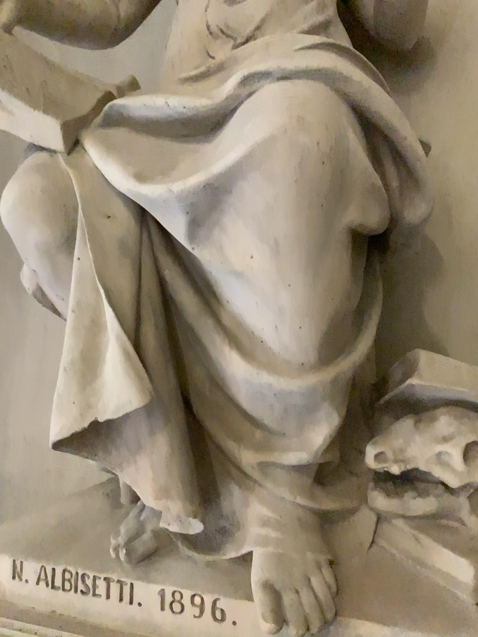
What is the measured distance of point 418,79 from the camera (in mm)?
2154

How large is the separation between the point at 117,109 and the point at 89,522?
114 cm

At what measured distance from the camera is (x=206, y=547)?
4.55ft

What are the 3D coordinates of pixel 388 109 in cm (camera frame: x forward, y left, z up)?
(117, -33, 46)

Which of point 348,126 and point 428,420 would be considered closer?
point 348,126

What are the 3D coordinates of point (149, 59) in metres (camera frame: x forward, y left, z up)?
(2.09, 0.36, 1.01)

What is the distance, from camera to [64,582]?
1408 mm

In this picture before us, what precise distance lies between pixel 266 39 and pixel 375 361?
1.23 m

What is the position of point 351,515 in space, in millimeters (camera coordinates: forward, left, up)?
(1392, -290, -519)

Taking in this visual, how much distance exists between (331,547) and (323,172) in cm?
92

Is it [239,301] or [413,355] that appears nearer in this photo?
[239,301]

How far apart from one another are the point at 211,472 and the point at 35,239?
0.75 meters

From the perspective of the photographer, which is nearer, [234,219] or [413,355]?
[234,219]

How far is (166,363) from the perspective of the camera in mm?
1247

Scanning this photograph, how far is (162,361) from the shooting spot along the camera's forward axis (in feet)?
4.03

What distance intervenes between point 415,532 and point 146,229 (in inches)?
38.4

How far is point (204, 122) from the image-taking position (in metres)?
1.23

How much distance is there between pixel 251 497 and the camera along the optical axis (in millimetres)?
1325

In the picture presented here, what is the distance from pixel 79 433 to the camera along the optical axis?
4.34 feet

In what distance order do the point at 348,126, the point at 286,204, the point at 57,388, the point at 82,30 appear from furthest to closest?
the point at 82,30 → the point at 57,388 → the point at 348,126 → the point at 286,204

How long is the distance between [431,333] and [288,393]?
3.51 feet

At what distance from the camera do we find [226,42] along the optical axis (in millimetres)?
1644

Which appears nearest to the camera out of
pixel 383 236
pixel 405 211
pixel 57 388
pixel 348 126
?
pixel 348 126
